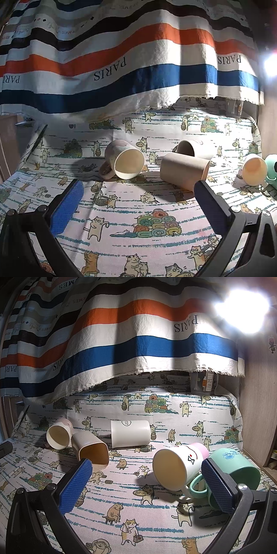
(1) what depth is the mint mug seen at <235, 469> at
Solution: The camera sees the mint mug seen at <235, 469> at a depth of 127 millimeters.
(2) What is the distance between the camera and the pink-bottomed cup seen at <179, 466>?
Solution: The z-distance from the camera to the pink-bottomed cup seen at <179, 466> is 187 millimeters.
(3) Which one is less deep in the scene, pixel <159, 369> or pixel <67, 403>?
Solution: Of pixel <67, 403> and pixel <159, 369>, the one nearer the lens is pixel <159, 369>.
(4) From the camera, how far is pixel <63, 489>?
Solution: The estimated depth of pixel <63, 489> from the camera is 63 millimeters.
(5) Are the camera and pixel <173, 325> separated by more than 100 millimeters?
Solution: yes
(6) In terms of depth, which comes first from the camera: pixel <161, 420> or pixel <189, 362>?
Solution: Pixel <161, 420> and pixel <189, 362> differ in depth, and the closer of them is pixel <189, 362>.
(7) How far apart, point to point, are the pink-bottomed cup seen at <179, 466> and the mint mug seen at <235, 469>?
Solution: The real-world distance between the pink-bottomed cup seen at <179, 466> and the mint mug seen at <235, 469> is approximately 87 millimeters.
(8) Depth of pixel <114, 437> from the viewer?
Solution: The distance between the lens and pixel <114, 437> is 340 millimeters.
